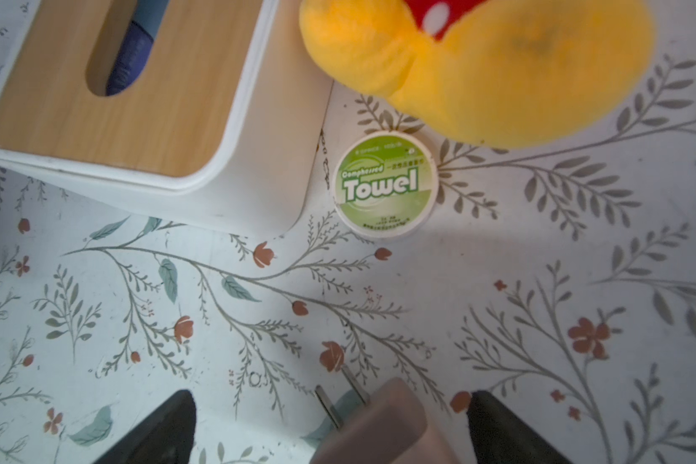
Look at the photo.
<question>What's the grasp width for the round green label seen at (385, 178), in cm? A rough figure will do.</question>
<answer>approximately 4 centimetres</answer>
